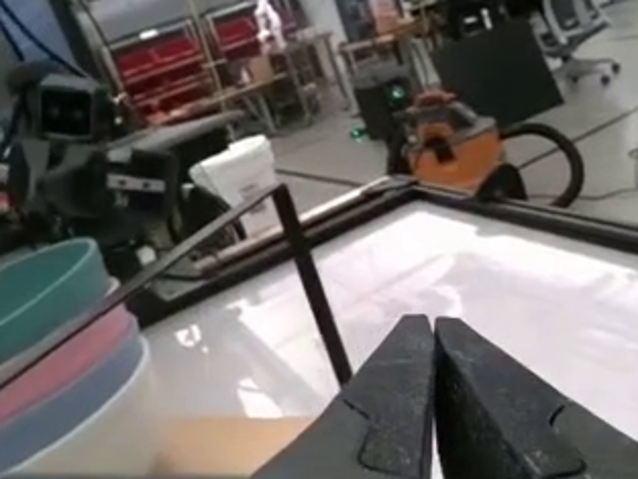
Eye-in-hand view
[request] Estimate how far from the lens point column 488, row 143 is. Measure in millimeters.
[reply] Roughly 3450 mm from the viewpoint.
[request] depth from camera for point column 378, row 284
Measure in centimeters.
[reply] 63 cm, roughly.
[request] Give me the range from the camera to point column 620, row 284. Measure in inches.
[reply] 19 in or so.
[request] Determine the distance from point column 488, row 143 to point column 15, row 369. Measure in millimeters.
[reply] 3384 mm
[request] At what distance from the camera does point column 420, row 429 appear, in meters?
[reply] Maybe 0.07 m.
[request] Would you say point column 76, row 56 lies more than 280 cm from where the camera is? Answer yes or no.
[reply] No
